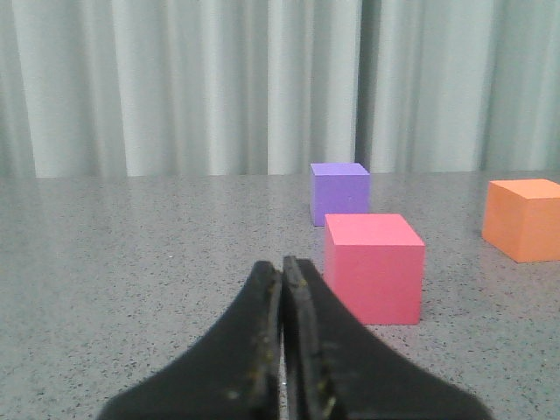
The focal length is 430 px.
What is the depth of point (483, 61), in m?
0.679
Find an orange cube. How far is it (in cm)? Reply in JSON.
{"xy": [521, 218], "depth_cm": 39.2}
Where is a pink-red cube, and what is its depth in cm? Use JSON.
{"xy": [374, 251], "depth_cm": 28.7}
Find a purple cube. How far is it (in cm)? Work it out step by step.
Position in the image: (339, 184)
Edges: (311, 194), (368, 194)
Size in pixels = 368 - 311 = 57 px
Actual size: about 6.5 cm
Depth = focal length * actual size / size in pixels = 430 * 6.5 / 57 = 49.0 cm
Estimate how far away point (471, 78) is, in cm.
69.2
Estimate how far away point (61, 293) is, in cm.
34.8
